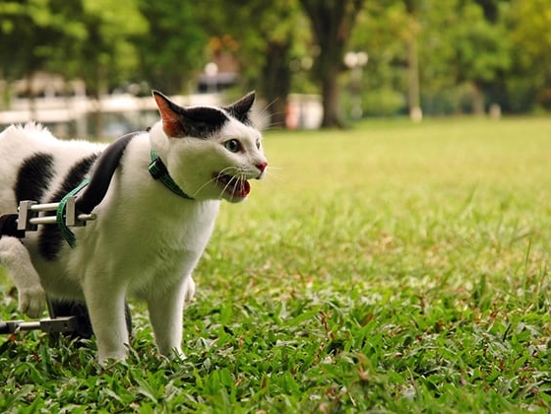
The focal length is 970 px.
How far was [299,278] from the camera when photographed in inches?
211

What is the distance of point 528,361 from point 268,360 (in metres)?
0.93

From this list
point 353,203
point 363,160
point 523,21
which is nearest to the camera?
point 353,203

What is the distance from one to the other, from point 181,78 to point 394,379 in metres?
48.3

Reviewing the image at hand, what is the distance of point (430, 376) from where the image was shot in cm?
328

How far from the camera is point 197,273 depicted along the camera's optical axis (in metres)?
5.63

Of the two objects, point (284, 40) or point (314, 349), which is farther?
point (284, 40)

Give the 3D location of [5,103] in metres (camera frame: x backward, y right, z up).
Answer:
(-57.48, -16.12, 6.14)

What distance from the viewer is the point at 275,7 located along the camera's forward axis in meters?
35.6

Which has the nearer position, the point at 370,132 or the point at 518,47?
the point at 370,132

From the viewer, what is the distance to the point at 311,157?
18174 millimetres

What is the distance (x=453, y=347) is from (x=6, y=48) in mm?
34167

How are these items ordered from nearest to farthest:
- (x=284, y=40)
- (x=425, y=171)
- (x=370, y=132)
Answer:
(x=425, y=171) → (x=370, y=132) → (x=284, y=40)

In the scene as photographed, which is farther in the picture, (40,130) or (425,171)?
(425,171)

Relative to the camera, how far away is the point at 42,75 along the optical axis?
69774 mm

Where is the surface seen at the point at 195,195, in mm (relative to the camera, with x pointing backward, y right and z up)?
(-3079, -255, 36)

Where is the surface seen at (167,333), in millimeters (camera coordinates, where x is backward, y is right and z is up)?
(-3557, -396, -464)

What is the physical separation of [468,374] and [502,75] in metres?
62.2

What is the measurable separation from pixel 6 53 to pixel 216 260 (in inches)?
1270

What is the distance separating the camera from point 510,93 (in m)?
66.5

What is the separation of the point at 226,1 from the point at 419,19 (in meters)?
11.0

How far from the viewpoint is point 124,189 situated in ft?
10.4

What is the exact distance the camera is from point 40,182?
350 centimetres
